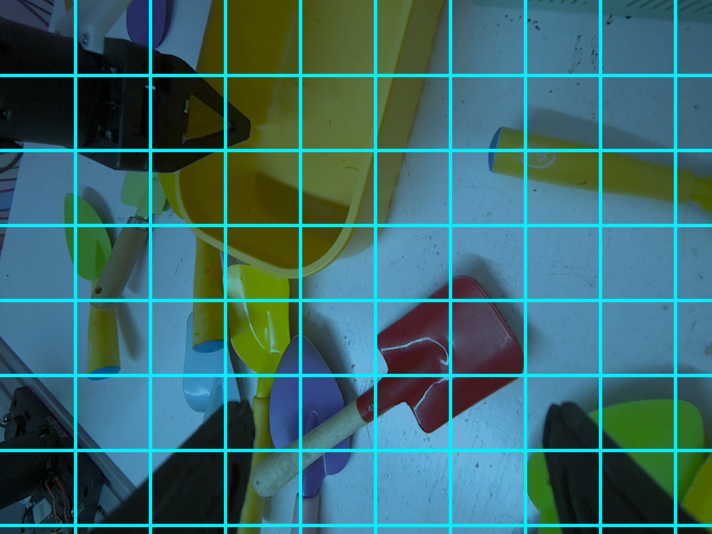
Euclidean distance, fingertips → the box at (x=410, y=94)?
19.3 centimetres.
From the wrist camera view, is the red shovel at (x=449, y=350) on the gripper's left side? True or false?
False.
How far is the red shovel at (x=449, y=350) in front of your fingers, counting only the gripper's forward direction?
11.2 centimetres.
